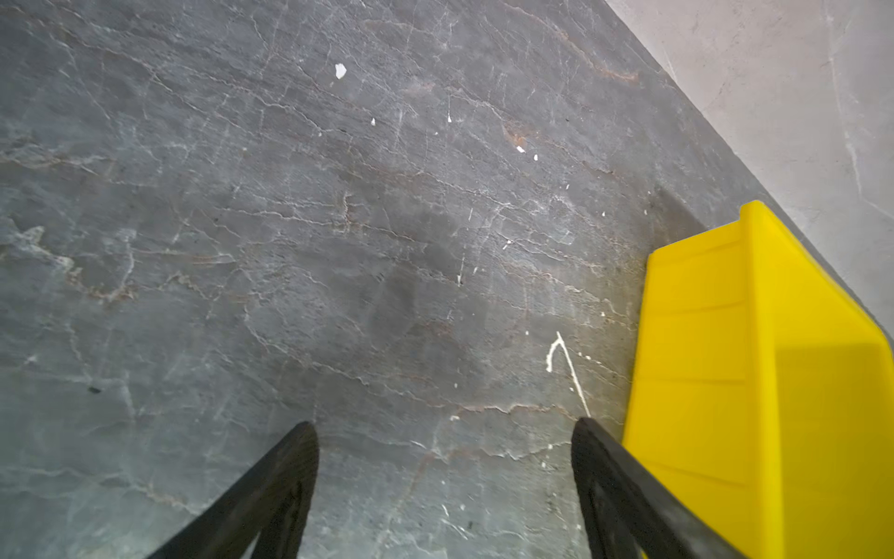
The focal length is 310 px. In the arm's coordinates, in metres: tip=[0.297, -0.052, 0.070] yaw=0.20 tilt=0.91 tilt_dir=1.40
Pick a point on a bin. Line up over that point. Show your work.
Bin: at (759, 427)
Spot straight below the gripper: (388, 432)
Error right in the picture ≈ 0.149 m
Error up in the picture ≈ 0.001 m
Picture right, in the arm's axes = (cos(yaw), sin(yaw)) = (cos(0.20), sin(0.20)) = (0.980, 0.199)
Picture up, in the arm's axes = (-sin(yaw), cos(yaw)) = (-0.199, 0.980)
Move = error right * picture right + error up * picture up = 0.149 * (0.980, 0.199) + 0.001 * (-0.199, 0.980) = (0.146, 0.031) m
Target = tip + move = (0.297, -0.052) + (0.146, 0.031) = (0.443, -0.021) m
Length of the move = sqrt(0.146^2 + 0.031^2) = 0.149 m
Lined up to begin with (within 0.02 m)? 0.149 >= 0.02, so no
